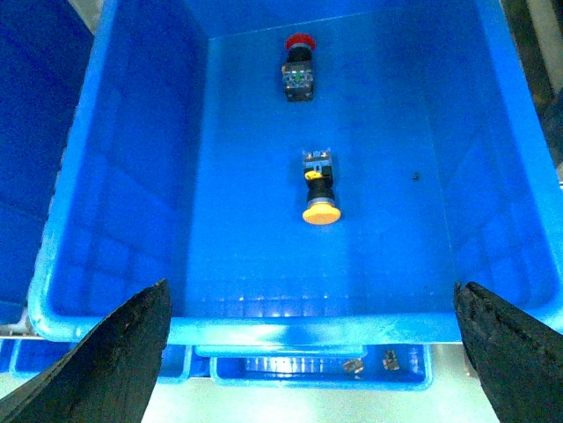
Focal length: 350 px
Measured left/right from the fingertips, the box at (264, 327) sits 1.8cm left.
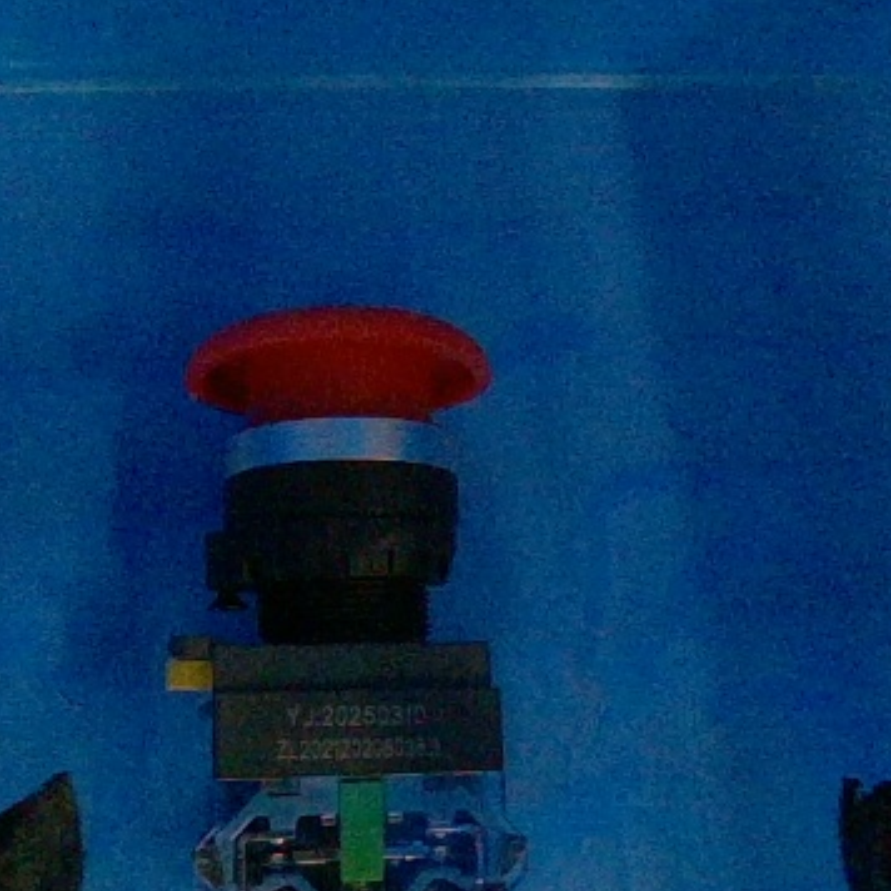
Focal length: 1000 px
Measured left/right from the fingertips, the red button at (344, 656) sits 1.1cm left.
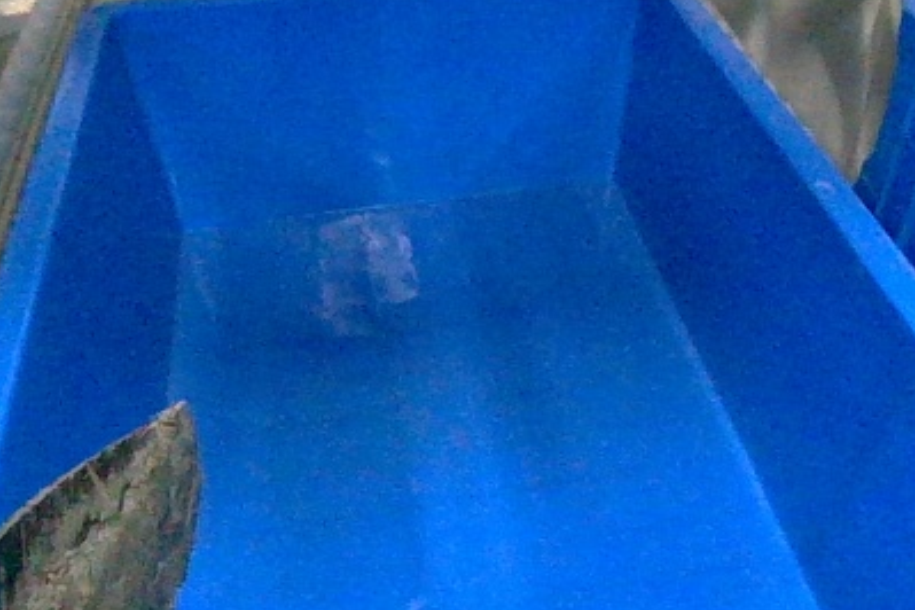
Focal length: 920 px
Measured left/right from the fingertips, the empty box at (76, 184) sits 21.4cm left.
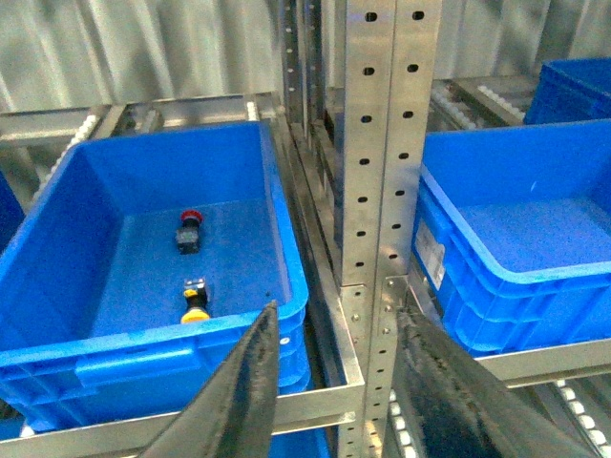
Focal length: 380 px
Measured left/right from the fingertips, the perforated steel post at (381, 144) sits 7.1cm right.
